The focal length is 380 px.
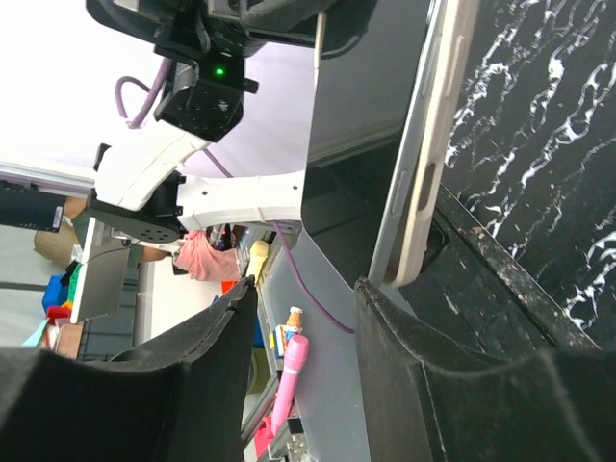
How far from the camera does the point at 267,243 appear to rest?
1049 mm

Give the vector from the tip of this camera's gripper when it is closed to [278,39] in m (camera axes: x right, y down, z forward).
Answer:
(-0.013, -0.114, 0.033)

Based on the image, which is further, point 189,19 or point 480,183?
point 480,183

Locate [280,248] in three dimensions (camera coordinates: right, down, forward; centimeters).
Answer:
(-7.2, 3.6, 98.2)

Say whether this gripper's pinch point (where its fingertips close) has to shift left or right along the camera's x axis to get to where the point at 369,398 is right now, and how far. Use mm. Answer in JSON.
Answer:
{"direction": "right", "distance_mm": 19}

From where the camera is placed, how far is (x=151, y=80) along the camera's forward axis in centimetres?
64.4

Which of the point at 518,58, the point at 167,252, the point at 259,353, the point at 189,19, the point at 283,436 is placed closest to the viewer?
the point at 189,19

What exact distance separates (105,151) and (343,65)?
0.353m

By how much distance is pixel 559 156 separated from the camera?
38.0 centimetres

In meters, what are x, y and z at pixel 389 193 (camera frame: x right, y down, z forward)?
(0.029, -0.014, 0.134)

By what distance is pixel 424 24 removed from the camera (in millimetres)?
110

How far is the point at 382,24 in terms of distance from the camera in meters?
0.129

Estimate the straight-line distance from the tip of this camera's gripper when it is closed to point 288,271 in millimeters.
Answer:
772

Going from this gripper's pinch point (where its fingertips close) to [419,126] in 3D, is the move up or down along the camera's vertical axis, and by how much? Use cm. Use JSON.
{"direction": "up", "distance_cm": 5.5}

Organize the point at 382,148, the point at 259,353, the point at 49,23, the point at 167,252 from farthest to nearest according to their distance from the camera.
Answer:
the point at 259,353, the point at 167,252, the point at 49,23, the point at 382,148

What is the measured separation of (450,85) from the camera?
0.112 m

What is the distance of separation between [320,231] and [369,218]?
4.7 centimetres

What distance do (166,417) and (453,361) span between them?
0.050m

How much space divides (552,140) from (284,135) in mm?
506

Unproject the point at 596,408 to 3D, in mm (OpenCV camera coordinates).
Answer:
(24, 14, 31)

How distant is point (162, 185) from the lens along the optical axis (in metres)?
0.486

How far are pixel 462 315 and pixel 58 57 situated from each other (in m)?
0.704

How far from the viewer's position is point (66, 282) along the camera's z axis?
2.651 meters

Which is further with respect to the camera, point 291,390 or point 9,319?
point 9,319

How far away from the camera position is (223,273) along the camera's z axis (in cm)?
148.7

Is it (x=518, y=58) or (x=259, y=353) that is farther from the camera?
(x=259, y=353)

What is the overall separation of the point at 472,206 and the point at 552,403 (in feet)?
1.547
